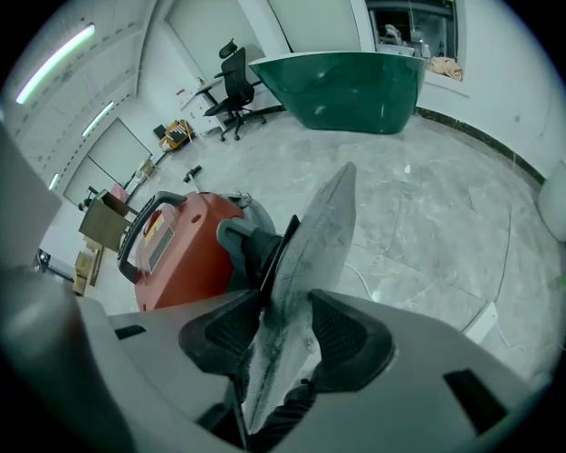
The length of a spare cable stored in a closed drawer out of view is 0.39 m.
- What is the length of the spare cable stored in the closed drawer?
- 0.39 m
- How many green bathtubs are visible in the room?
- One green bathtub
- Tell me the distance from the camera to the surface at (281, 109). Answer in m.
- 1.52 m
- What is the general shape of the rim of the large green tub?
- Oval
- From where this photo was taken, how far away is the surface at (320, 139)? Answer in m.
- 0.89 m
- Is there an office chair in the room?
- Yes, there is an office chair in the room.
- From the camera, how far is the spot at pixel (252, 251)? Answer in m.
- 0.14 m
